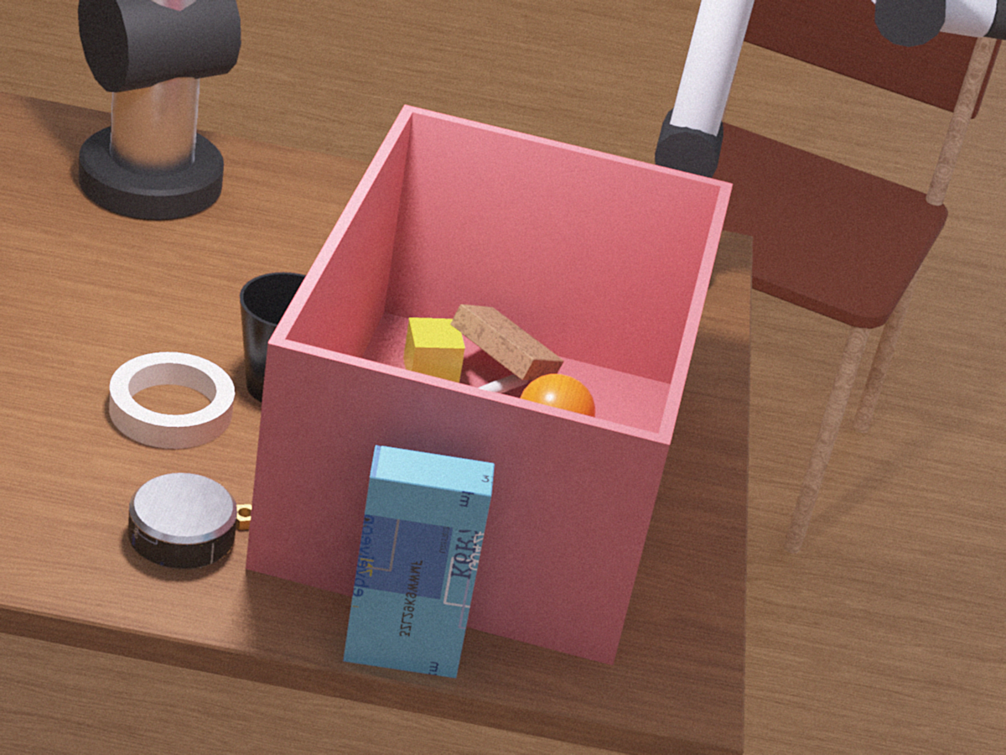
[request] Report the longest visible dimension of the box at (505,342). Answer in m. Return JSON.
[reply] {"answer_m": 0.10}
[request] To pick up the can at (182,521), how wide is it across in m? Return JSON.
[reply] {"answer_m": 0.08}
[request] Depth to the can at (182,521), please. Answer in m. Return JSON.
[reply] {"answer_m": 1.53}
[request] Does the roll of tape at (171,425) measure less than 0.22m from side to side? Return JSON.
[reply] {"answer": true}
